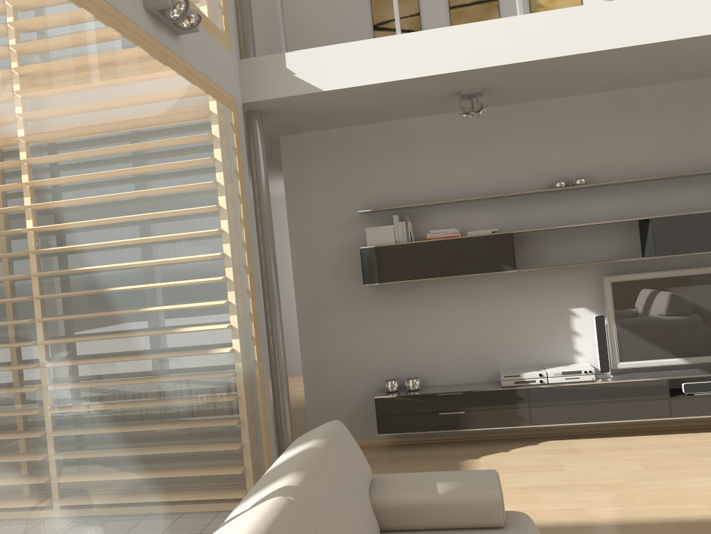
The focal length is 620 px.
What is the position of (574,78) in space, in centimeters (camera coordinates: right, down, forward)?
(158, -136, 443)

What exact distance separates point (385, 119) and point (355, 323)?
1.73 meters

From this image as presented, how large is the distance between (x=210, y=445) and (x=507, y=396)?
2496mm

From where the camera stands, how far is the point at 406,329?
517 centimetres

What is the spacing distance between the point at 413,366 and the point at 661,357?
1.93 m

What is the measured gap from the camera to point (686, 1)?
3.79 meters

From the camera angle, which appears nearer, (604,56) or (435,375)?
(604,56)

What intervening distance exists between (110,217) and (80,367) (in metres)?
0.62

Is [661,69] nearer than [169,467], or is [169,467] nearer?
[169,467]

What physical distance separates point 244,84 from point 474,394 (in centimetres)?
287

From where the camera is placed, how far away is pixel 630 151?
4.89 metres

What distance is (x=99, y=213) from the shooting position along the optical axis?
7.81ft

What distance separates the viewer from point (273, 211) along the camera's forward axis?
928 centimetres

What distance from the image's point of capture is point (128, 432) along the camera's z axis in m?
2.43

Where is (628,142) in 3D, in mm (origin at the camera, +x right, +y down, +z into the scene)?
(2169, -989, 4888)

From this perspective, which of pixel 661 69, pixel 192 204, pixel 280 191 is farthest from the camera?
pixel 280 191

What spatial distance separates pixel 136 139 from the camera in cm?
273

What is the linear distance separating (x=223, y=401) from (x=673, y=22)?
3531 mm

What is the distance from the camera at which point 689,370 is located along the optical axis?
4.73m

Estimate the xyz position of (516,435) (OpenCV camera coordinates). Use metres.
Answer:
(1.32, 1.37, 5.03)

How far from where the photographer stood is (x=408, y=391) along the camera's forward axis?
16.5ft

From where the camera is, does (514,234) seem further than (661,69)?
Yes

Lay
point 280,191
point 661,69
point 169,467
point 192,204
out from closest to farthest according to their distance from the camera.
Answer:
point 169,467, point 192,204, point 661,69, point 280,191
